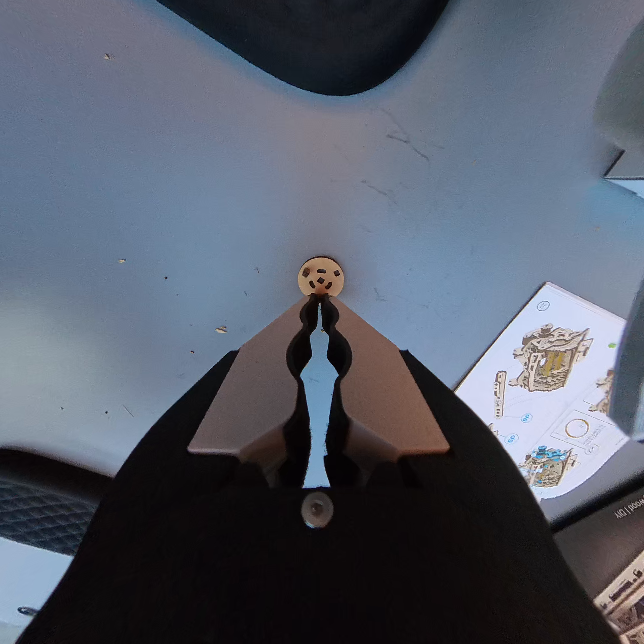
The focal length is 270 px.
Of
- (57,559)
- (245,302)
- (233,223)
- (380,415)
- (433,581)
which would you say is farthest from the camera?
(57,559)

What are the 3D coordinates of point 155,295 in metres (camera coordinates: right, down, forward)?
(-0.100, -0.016, 0.162)

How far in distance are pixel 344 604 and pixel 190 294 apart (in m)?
0.158

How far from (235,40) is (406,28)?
0.063 metres

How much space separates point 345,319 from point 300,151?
0.269 ft

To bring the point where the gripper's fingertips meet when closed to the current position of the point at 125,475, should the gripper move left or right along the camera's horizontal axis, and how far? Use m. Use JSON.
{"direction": "left", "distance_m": 0.042}

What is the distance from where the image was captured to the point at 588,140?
0.121 metres

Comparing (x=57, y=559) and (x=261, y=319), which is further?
(x=57, y=559)

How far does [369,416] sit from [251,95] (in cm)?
13.8

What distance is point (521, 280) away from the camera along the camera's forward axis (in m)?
0.151

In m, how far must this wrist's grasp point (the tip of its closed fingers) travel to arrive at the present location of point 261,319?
0.041

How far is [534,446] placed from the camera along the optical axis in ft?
0.669

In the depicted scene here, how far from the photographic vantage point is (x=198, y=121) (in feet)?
0.400

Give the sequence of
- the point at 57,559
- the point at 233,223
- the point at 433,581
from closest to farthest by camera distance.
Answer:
the point at 433,581 < the point at 233,223 < the point at 57,559

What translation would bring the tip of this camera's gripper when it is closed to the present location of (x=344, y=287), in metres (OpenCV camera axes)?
(0.015, -0.007, 0.003)

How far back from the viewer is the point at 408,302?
0.159 metres

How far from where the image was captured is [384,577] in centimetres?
4.2

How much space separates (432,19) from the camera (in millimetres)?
98

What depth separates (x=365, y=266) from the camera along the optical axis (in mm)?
150

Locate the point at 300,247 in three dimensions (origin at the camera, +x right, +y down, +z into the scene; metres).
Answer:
(-0.012, -0.041, 0.147)

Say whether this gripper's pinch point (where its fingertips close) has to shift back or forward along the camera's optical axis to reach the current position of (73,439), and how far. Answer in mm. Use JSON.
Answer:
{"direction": "forward", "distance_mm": 71}

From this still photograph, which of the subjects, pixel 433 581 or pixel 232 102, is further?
pixel 232 102

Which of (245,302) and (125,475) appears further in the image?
(245,302)

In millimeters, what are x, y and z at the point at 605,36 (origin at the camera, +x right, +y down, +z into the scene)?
(110, -111, 105)

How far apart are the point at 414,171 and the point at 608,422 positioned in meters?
0.228

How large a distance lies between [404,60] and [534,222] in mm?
97

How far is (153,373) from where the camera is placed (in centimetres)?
19.0
